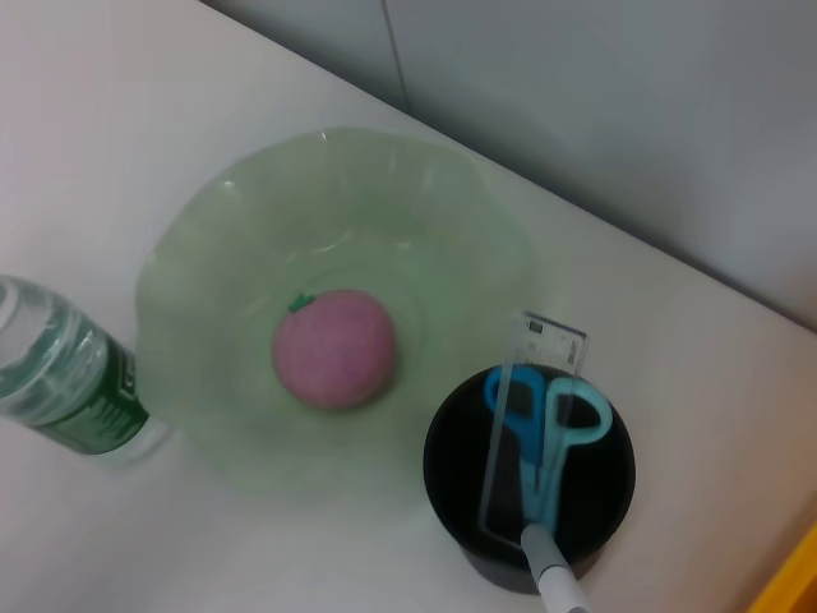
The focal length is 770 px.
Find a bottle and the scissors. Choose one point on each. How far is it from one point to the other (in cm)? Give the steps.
Bottle: pixel (67, 376), depth ≈ 35.4 cm
Scissors: pixel (545, 441), depth ≈ 32.9 cm
Gap in the image plane ≈ 21.5 cm
Depth gap = 35.4 - 32.9 = 2.5 cm
Distance = √(gap in the image plane² + depth gap²) = √(21.5² + 2.5²) = 21.6 cm
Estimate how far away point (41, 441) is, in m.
0.451
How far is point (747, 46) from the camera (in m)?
0.313
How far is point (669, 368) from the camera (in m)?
0.418
